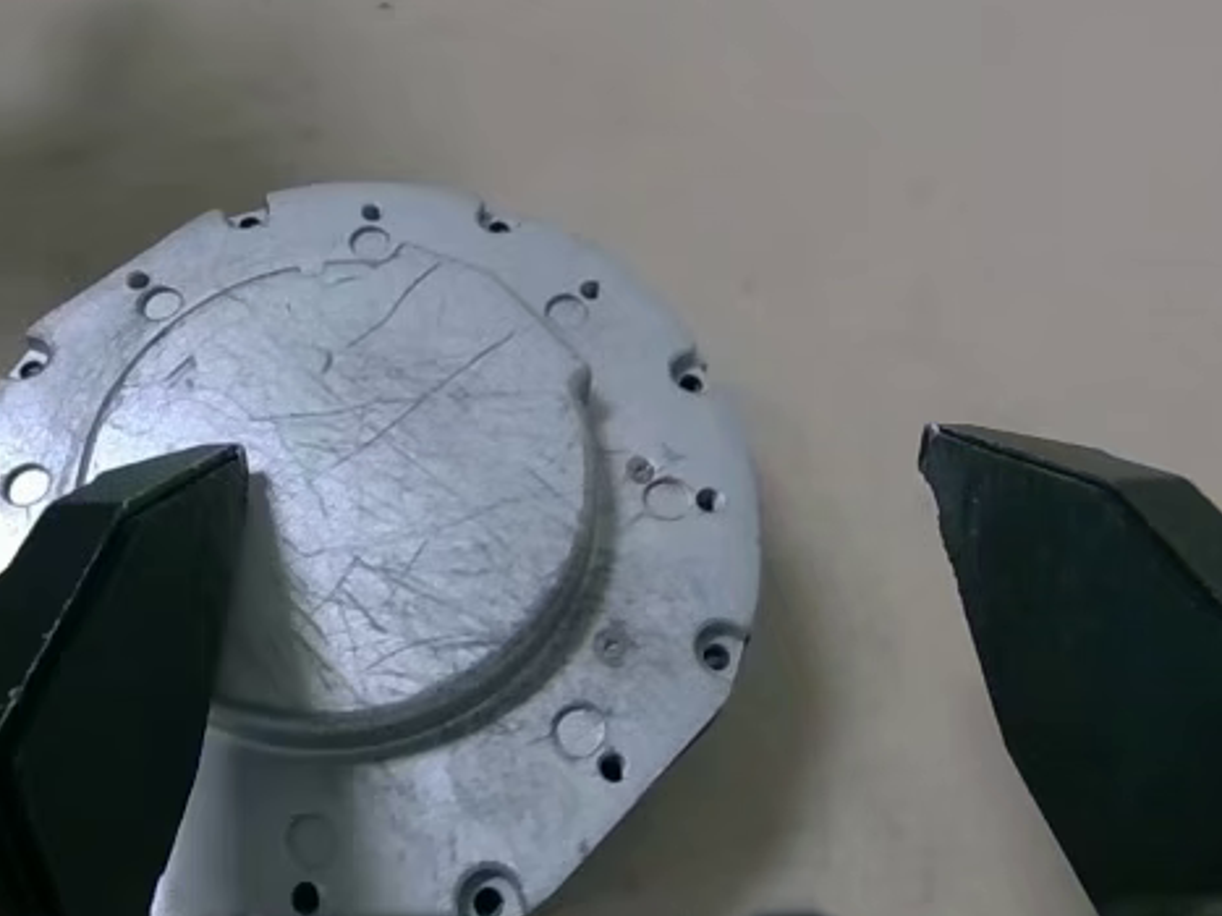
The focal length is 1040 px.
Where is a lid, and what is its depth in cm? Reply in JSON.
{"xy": [362, 516], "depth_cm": 10.1}
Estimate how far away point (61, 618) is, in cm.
6.7
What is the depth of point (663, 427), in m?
0.110
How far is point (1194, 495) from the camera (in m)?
0.076
